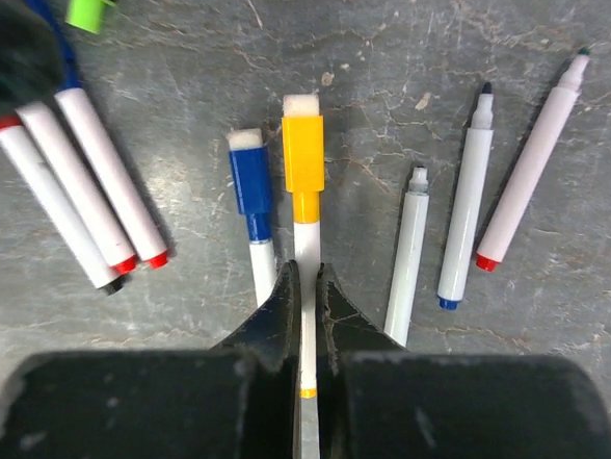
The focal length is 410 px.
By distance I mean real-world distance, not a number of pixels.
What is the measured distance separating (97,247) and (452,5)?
160 millimetres

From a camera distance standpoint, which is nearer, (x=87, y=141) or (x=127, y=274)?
(x=87, y=141)

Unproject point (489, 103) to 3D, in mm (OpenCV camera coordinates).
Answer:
(66, -45, 143)

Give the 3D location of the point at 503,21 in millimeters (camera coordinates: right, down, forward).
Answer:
(71, -74, 142)

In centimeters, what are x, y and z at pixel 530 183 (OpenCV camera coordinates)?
(8.4, -1.7, 14.8)

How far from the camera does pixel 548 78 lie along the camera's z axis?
146mm

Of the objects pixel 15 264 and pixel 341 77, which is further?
pixel 15 264

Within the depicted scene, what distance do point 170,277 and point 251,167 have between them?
2.39 inches

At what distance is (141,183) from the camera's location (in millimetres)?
160

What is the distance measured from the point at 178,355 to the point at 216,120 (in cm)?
13.1

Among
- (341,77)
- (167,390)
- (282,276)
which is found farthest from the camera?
(341,77)

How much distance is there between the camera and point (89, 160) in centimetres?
15.2

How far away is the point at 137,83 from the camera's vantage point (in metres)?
0.151

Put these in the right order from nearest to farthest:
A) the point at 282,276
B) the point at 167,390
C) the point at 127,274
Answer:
the point at 167,390 < the point at 282,276 < the point at 127,274

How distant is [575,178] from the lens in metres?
0.155

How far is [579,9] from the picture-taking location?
140 millimetres

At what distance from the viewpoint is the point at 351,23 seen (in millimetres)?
143

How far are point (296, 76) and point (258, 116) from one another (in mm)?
20

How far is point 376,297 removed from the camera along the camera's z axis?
6.66 inches

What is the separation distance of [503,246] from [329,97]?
0.285 feet

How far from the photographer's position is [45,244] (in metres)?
0.167

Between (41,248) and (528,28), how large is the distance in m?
0.206
